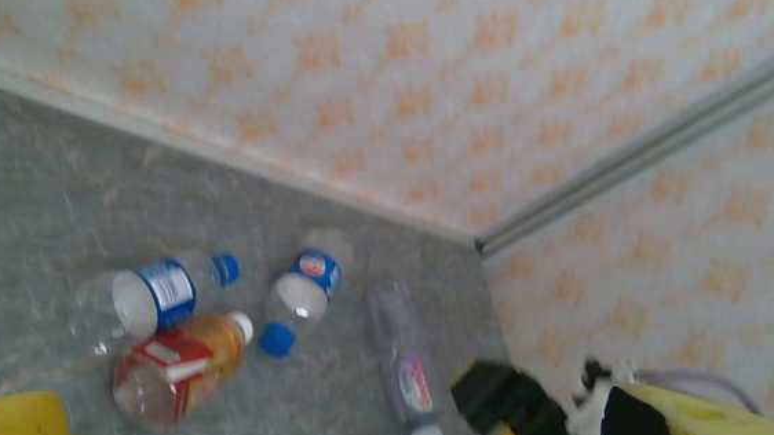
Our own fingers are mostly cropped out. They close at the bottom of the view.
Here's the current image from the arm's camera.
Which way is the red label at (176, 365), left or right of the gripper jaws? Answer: left
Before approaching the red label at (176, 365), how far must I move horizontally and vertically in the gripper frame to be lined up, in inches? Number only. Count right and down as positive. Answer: (-4.5, 7.8)
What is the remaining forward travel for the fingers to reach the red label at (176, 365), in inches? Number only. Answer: 9.3
